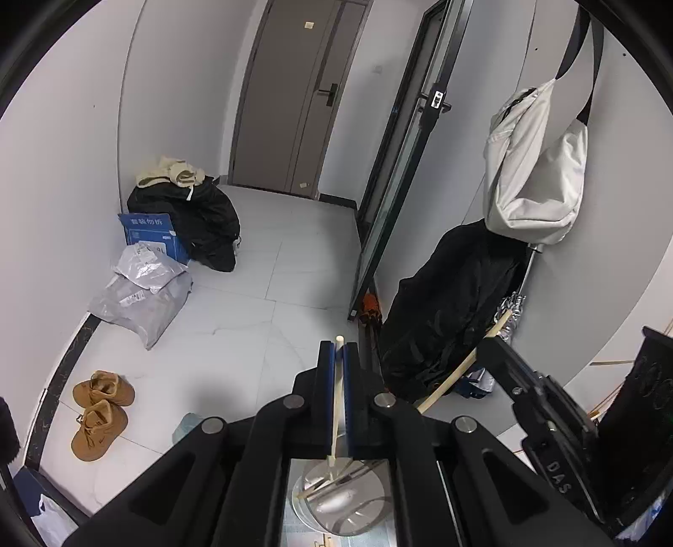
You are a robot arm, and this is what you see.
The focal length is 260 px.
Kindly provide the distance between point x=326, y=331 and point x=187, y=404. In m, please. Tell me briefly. Straight-line distance, point x=326, y=331 to point x=187, y=404: 0.657 m.
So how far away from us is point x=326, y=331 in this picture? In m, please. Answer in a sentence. The camera is separated from point x=326, y=331 by 1.127 m.
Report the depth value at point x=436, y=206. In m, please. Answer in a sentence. Along the camera's viewing axis, point x=436, y=206 is 0.851 m out.
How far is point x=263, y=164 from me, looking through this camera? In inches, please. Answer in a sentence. The z-distance from the camera to point x=263, y=164 is 86.1 in.
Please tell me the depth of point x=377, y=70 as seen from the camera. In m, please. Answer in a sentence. In this image, the depth of point x=377, y=70 is roughly 1.682 m.
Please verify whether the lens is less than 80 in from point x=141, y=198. yes
